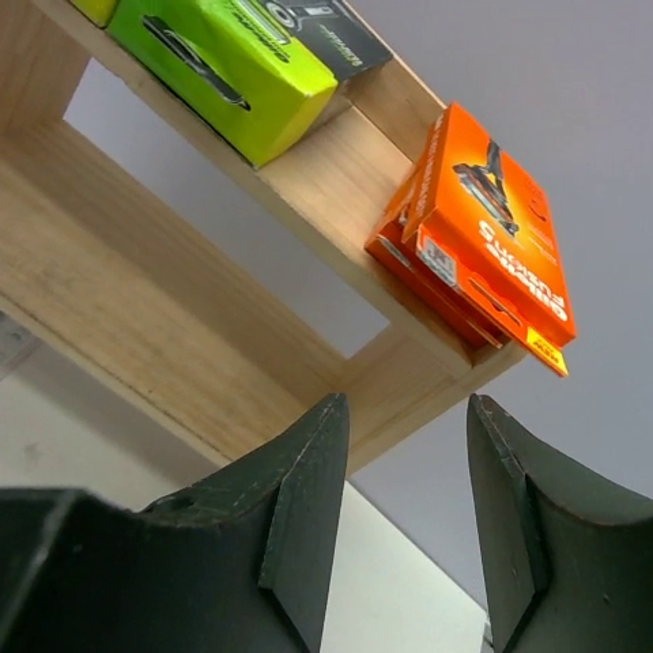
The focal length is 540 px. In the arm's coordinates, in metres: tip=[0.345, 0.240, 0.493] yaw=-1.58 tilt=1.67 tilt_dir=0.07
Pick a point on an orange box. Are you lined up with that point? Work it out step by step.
Orange box: at (479, 225)
Going straight down, the gripper lands at: (73, 645)
Offset right in the image ≈ 0.048 m
Offset up in the image ≈ 0.131 m
Image right, in the arm's axes = (cos(yaw), sin(yaw)) = (cos(-1.58), sin(-1.58)) = (-0.009, -1.000)
Image up, in the arm's axes = (-sin(yaw), cos(yaw)) = (1.000, -0.009)
Move = offset right · image right + offset up · image up = 0.048 · (-0.009, -1.000) + 0.131 · (1.000, -0.009) = (0.131, -0.049) m
Goal = tip + move = (0.345, 0.240) + (0.131, -0.049) = (0.476, 0.191) m
Length of the move = √(0.131² + (-0.049)²) = 0.140 m
Lined up (within 0.02 m)? 0.140 ≥ 0.02, so no
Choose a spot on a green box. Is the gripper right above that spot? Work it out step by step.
Green box: at (240, 60)
Going straight down, the gripper lands at: (73, 645)
Offset right in the image ≈ -0.083 m (as if seen from straight overhead; perspective puts the point's pixel right of the landing spot)
Offset up in the image ≈ 0.179 m
Image right, in the arm's axes = (cos(yaw), sin(yaw)) = (cos(-1.58), sin(-1.58)) = (-0.009, -1.000)
Image up, in the arm's axes = (-sin(yaw), cos(yaw)) = (1.000, -0.009)
Move = offset right · image right + offset up · image up = -0.083 · (-0.009, -1.000) + 0.179 · (1.000, -0.009) = (0.180, 0.081) m
Goal = tip + move = (0.345, 0.240) + (0.180, 0.081) = (0.525, 0.321) m
Length of the move = √(0.180² + 0.081²) = 0.197 m
Lined up (within 0.02 m)? 0.197 ≥ 0.02, so no
